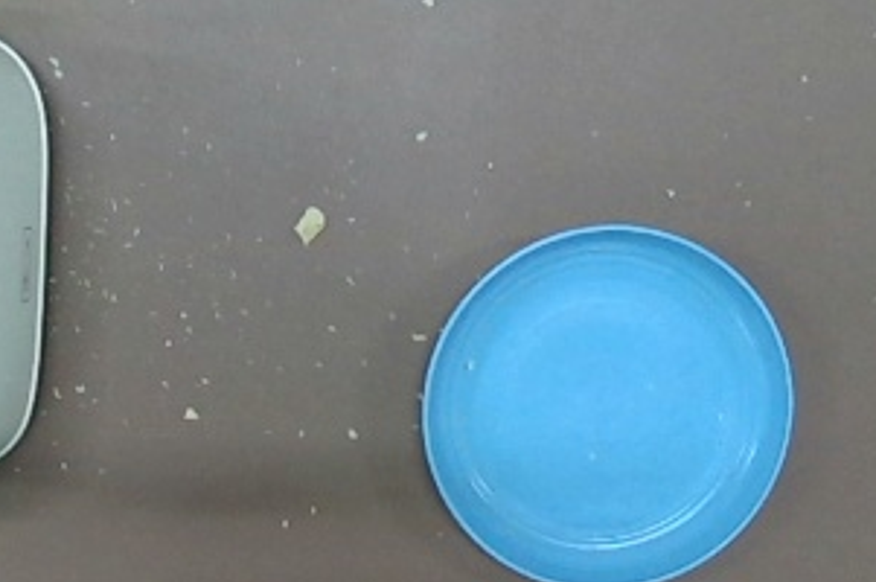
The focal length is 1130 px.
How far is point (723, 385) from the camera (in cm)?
61.7
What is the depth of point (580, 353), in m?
0.615
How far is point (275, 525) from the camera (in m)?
0.632
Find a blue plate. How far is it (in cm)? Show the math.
Pixel: (606, 391)
Opposite edges: (423, 408), (793, 408)
Size in pixels = 793 - 423 = 370 px
Actual size ≈ 19.9 cm
Distance from the camera = focal length * actual size / size in pixels = 1130 * 19.9 / 370 = 60.8 cm
